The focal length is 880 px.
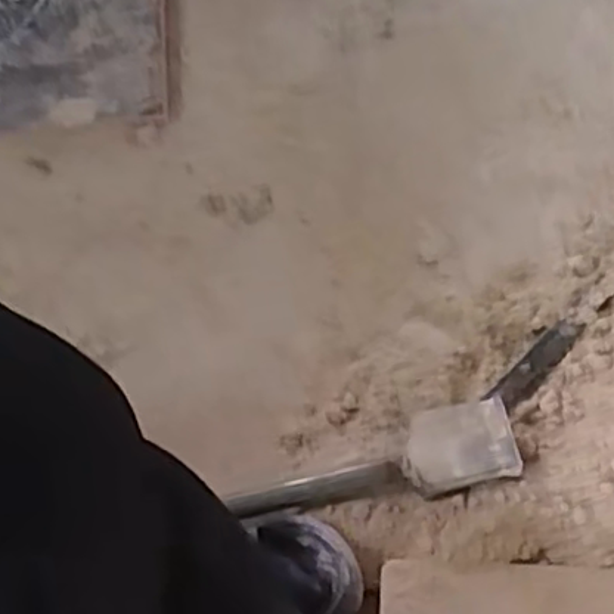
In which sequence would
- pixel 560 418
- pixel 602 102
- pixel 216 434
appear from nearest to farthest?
1. pixel 560 418
2. pixel 216 434
3. pixel 602 102

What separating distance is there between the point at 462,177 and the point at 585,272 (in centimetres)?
14.8

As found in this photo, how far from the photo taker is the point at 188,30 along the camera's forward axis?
0.875m

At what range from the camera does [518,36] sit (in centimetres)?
86.9

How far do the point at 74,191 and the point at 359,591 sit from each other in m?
0.458

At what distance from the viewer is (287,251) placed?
76.4 cm

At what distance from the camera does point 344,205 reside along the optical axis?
79.6 cm

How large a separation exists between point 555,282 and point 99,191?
0.415 meters

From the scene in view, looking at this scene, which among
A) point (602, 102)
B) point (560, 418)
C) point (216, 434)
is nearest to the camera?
point (560, 418)

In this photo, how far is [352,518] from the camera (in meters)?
0.635

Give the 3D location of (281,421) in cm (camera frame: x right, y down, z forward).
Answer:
(-2.0, 9.2, 69.1)

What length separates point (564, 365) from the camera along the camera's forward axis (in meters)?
0.666

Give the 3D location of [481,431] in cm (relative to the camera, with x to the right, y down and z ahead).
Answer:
(12.4, 8.8, 60.6)

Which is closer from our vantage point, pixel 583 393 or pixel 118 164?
pixel 583 393

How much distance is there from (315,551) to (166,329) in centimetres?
23.9

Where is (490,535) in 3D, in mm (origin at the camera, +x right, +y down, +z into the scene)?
(130, 161, 596)

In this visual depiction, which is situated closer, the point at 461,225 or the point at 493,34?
the point at 461,225

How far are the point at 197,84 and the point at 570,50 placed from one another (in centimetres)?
35.1

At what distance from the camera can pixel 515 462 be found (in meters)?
0.597

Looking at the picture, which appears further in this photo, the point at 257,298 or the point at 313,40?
the point at 313,40

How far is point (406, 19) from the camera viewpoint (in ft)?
2.969

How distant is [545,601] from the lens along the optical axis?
1.925 feet

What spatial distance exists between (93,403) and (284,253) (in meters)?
0.465
